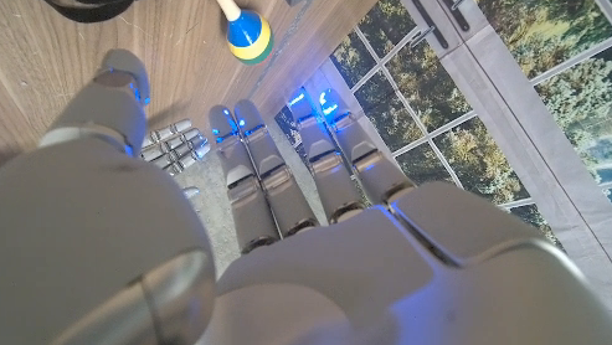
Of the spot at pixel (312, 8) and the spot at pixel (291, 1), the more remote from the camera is the spot at pixel (312, 8).
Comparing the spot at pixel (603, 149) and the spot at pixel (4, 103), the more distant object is the spot at pixel (603, 149).
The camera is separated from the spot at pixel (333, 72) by 30.3 inches.
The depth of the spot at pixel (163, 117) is 18.2 inches.
